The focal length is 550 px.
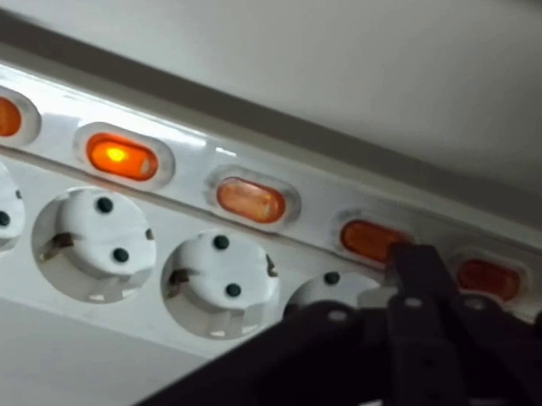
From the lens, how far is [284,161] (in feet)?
0.57

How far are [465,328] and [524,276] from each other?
0.08 metres

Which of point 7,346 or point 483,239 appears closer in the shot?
point 483,239

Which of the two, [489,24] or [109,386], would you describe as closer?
[489,24]

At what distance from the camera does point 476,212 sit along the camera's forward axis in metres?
0.20

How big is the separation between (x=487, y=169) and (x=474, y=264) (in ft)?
0.15

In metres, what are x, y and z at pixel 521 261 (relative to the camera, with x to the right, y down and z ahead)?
(0.085, 0.020, 0.178)

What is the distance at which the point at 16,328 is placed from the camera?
23.6cm

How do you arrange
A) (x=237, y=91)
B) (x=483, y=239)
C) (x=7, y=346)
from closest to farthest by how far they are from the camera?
(x=483, y=239) → (x=237, y=91) → (x=7, y=346)

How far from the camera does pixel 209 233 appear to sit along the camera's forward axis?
0.18 metres

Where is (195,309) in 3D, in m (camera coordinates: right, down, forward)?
(-0.027, 0.038, 0.198)

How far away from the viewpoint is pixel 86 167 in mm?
178

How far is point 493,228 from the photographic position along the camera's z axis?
181 millimetres

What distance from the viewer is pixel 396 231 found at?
17.9 cm

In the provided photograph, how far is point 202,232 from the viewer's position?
0.588ft

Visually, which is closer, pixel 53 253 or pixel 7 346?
pixel 53 253

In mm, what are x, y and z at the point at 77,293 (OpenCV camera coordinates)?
(-65, 31, 189)

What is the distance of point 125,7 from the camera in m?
0.20

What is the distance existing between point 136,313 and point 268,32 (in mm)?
108

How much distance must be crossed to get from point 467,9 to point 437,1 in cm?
1.1

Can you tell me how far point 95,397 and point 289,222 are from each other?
0.429 ft

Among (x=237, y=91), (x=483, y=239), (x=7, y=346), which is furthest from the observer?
(x=7, y=346)

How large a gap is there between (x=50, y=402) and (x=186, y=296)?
0.318ft
